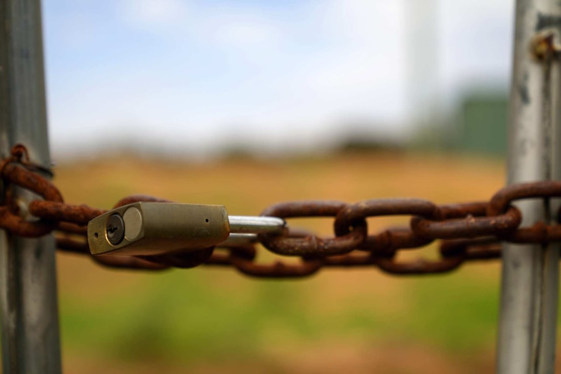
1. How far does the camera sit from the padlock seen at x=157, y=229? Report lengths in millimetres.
About 270 millimetres.
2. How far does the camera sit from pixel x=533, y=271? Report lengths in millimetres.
About 338 millimetres.
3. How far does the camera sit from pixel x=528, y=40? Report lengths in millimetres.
About 340 millimetres.
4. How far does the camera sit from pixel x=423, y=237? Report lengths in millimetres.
About 335 millimetres.
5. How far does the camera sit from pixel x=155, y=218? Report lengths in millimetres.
About 270 millimetres.
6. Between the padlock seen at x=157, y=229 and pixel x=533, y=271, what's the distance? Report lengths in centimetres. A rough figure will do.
About 16 centimetres.
